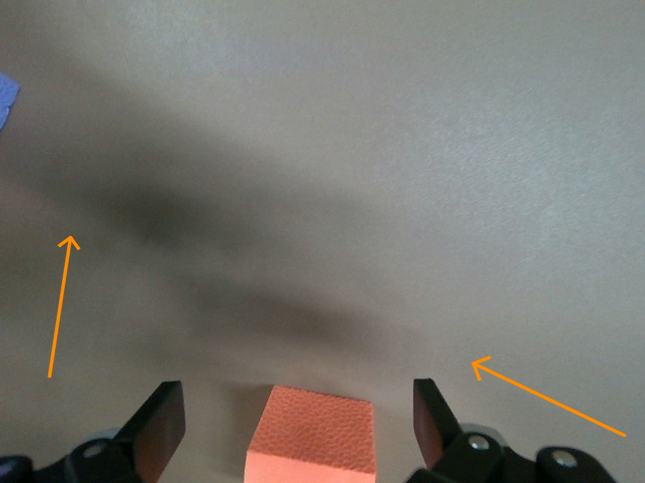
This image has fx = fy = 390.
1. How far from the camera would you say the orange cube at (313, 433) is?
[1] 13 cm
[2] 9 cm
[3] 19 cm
[3] 19 cm
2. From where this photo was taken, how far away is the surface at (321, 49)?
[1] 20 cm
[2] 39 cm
[1] 20 cm
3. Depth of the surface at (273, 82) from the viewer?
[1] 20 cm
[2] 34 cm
[1] 20 cm
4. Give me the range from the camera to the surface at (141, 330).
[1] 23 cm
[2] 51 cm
[1] 23 cm
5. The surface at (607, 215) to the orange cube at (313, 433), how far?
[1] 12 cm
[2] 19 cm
[2] 19 cm
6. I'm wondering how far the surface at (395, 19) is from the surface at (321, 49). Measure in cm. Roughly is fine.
4 cm
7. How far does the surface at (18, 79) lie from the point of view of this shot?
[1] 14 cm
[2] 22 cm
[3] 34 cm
[2] 22 cm
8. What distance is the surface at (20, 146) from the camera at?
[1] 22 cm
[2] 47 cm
[1] 22 cm
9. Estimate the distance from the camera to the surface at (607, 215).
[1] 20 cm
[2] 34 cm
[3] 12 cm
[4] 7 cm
[1] 20 cm
